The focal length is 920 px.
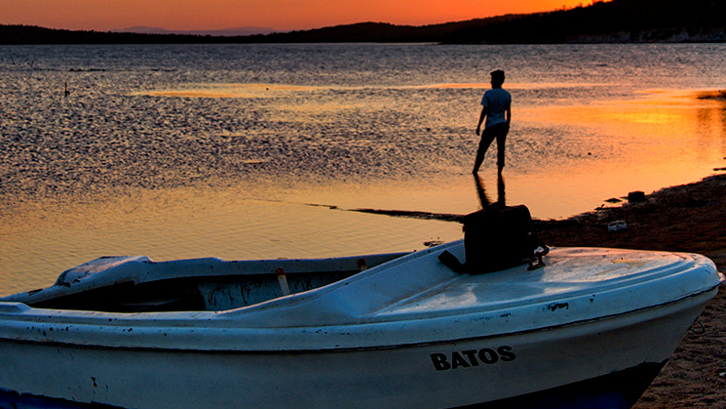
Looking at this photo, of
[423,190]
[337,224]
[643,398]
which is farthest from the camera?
[423,190]

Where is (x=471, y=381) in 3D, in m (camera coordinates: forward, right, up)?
(4.87, 0.56, -0.91)

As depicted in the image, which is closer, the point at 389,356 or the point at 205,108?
the point at 389,356

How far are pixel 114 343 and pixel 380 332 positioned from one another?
1.76 m

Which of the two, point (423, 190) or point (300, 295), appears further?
point (423, 190)

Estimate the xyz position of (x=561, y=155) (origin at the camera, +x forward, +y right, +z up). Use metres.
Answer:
(22.97, 4.89, 1.22)

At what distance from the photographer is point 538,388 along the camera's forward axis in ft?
16.2

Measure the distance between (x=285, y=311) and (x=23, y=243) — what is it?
9745 mm

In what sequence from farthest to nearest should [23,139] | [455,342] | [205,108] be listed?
[205,108] → [23,139] → [455,342]

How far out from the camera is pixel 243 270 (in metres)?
7.33

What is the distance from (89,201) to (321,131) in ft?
49.8

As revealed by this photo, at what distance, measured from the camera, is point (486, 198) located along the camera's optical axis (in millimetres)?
16698

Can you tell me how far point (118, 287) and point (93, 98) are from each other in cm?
5247

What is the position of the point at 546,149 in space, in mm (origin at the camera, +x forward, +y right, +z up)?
(24304, 4771, 1448)

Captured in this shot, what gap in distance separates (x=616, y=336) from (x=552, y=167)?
16.3m

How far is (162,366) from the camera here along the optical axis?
546 cm

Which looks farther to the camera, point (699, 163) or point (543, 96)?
point (543, 96)

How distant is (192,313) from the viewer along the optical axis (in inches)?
216

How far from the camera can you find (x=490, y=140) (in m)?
16.7

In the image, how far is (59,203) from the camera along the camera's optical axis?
17237 mm

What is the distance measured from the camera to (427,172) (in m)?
20.6

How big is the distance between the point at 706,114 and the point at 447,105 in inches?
558

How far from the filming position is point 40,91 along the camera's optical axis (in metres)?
65.7
